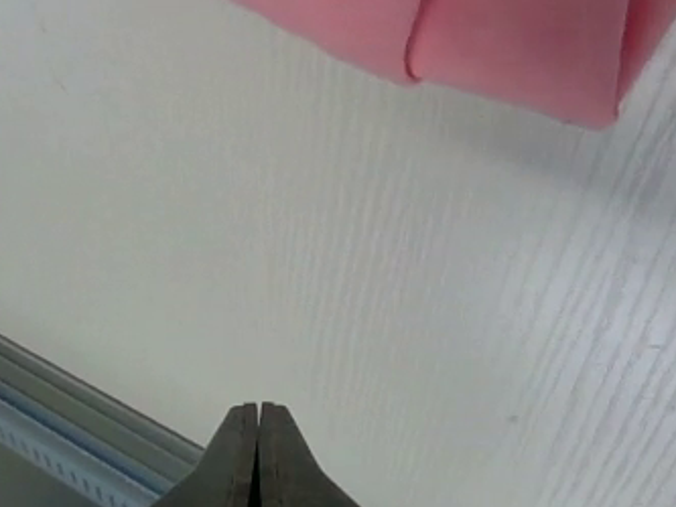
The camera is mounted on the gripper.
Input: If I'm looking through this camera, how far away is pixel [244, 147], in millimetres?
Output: 264 mm
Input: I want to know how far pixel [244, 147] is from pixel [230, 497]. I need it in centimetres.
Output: 18.3 cm
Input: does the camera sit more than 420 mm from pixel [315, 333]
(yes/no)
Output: No
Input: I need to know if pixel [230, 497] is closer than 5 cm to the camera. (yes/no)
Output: No
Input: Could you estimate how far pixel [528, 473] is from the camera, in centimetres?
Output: 28.5 cm
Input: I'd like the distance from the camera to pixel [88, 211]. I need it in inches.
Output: 13.0 in
